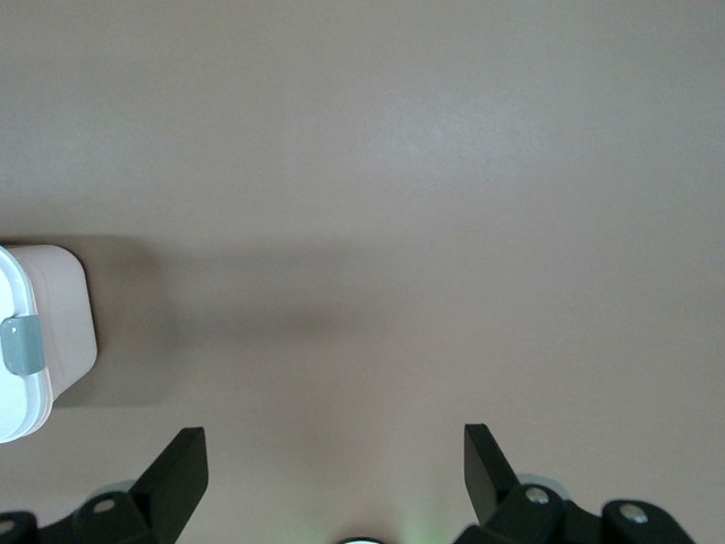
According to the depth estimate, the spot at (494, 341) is 0.625 m from the camera.
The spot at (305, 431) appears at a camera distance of 0.665 m.
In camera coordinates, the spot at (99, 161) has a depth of 0.590 m.
